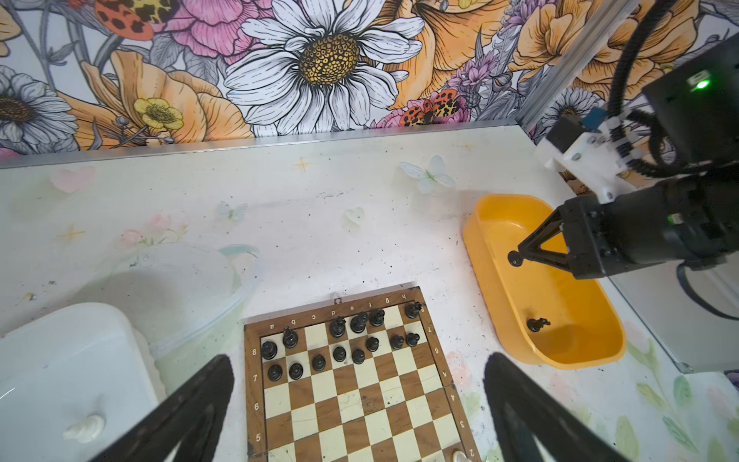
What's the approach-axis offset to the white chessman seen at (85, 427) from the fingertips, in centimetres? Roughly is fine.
Approx. 8 centimetres.

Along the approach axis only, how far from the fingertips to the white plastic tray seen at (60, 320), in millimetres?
Approx. 124 millimetres.

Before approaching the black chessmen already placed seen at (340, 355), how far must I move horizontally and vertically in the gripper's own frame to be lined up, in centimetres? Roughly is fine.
2 centimetres to the left and 18 centimetres down.

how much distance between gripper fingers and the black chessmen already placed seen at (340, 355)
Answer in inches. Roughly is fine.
Approx. 9 inches.

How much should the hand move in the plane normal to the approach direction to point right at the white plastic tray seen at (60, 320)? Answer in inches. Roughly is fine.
11 inches to the left and 4 inches down.

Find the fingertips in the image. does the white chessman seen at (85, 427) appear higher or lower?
Lower.

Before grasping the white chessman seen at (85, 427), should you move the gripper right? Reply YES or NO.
NO.

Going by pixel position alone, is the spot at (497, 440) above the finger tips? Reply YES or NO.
NO.

